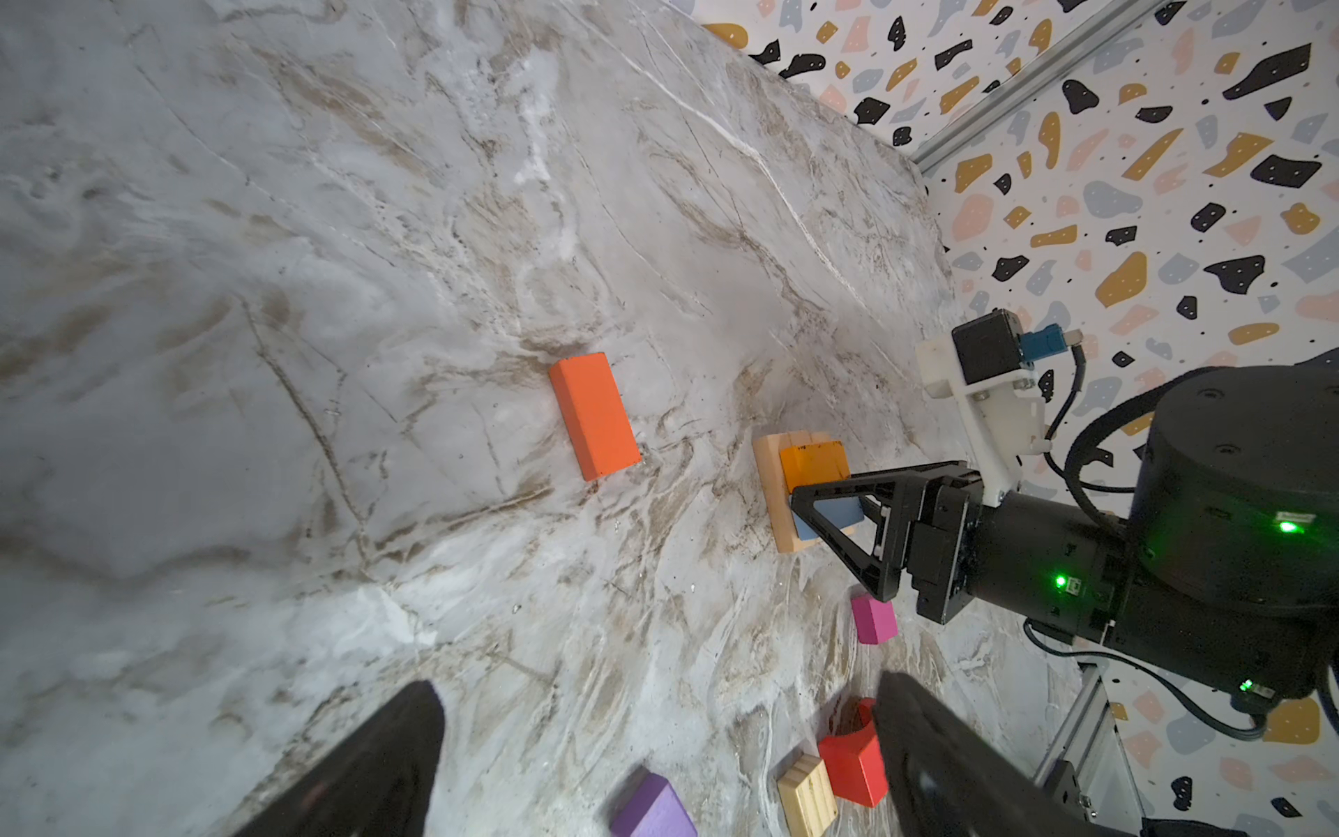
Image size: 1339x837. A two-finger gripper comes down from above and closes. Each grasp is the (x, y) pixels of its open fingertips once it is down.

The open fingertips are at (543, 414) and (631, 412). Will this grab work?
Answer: Yes

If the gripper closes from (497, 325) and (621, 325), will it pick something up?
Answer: No

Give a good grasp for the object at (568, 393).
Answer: [[525, 432], [646, 410]]

